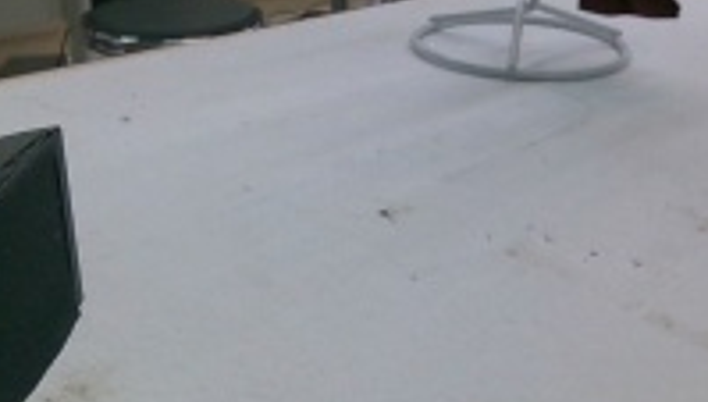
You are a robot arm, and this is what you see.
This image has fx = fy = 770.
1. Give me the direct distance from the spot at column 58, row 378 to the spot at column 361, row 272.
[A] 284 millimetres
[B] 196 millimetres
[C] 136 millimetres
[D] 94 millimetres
[D]
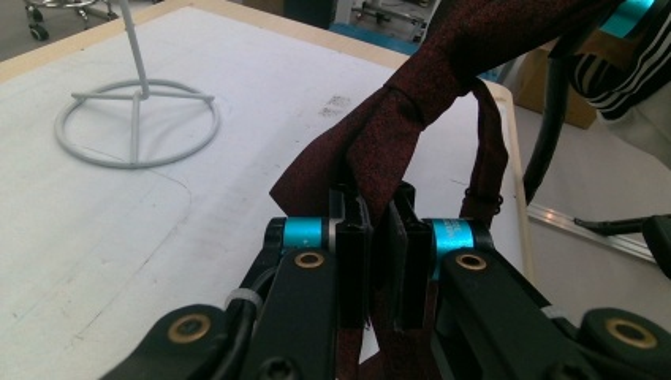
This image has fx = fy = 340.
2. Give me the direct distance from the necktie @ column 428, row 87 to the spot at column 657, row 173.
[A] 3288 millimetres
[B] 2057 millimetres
[B]
